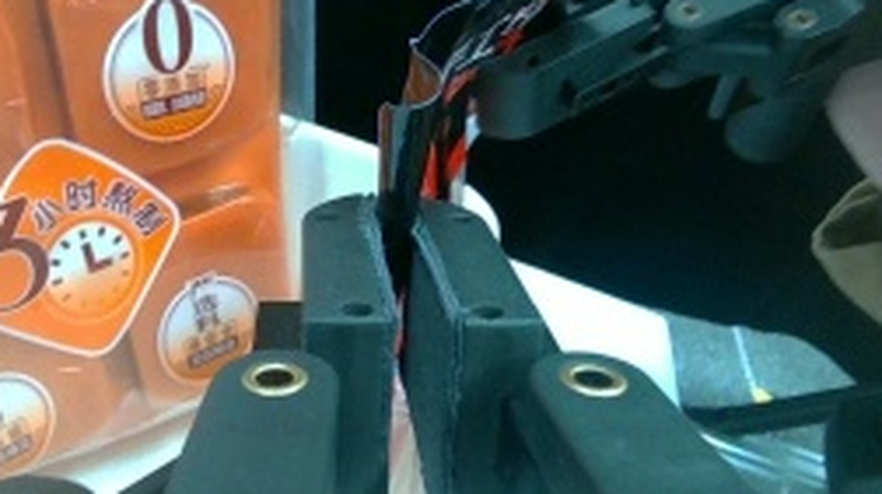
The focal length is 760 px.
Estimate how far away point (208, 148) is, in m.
0.208
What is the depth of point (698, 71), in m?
0.175
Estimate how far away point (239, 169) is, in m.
0.219
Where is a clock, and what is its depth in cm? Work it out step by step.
Pixel: (96, 264)
Endpoints: (91, 222), (91, 317)
Apparent size = 317 - 222 = 95 px
True size ≈ 2.6 cm
Depth = focal length × true size / apparent size = 760 × 2.6 / 95 = 20.8 cm
